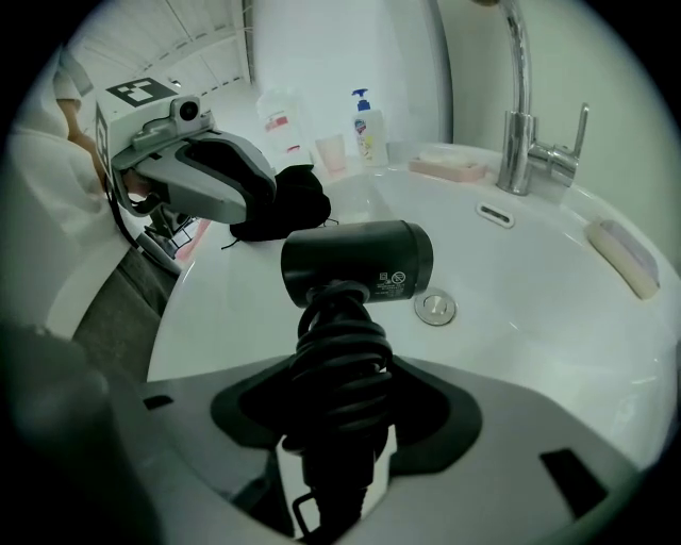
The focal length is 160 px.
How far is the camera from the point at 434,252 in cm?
26.3

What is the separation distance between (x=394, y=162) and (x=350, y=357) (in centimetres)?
44.5

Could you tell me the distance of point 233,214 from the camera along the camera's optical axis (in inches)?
3.67

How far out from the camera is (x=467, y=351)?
0.168 metres

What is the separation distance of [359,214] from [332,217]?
0.066 m

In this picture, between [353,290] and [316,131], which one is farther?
[316,131]

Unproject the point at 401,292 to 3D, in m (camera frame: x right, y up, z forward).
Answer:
(0.049, -0.013, 0.125)

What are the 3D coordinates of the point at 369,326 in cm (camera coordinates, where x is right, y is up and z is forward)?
(1.7, -3.0, 9.2)

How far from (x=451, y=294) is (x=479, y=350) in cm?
9.5

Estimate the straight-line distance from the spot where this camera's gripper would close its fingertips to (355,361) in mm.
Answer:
33

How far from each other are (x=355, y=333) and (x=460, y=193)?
243 millimetres

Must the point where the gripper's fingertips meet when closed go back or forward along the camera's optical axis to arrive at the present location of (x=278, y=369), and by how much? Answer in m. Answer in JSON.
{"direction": "back", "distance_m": 0.027}

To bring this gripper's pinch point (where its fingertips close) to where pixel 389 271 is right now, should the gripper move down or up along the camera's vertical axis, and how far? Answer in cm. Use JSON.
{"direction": "up", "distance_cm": 5.6}

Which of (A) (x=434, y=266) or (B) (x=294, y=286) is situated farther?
(A) (x=434, y=266)

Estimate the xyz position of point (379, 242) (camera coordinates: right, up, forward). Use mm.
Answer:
(29, 25, 117)

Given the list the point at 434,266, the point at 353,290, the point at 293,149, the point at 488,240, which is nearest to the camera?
the point at 353,290

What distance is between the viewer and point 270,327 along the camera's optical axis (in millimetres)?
226

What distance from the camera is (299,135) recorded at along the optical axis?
98.3cm

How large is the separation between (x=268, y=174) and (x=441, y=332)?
0.271m

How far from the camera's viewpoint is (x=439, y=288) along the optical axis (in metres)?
0.238

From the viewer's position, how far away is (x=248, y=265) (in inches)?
10.46

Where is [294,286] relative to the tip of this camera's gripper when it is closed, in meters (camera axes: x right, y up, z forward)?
(-0.030, 0.044, 0.018)

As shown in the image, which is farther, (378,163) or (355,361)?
(378,163)

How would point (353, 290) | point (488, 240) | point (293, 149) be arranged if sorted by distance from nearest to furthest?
point (353, 290) < point (488, 240) < point (293, 149)

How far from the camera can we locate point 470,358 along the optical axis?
6.33 inches

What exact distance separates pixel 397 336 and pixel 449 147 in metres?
0.366

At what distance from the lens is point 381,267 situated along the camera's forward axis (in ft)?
0.389
